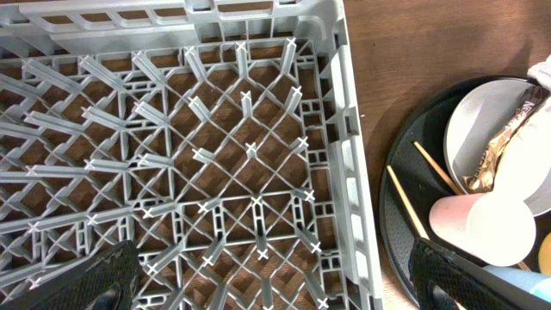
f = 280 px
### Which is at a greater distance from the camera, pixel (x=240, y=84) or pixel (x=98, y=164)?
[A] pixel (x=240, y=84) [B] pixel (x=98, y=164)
[A] pixel (x=240, y=84)

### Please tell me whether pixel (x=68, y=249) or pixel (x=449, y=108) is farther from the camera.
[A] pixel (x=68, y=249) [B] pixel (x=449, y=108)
[B] pixel (x=449, y=108)

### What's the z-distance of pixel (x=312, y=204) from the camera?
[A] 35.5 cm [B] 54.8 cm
[A] 35.5 cm

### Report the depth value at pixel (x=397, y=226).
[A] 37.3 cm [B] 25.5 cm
[A] 37.3 cm

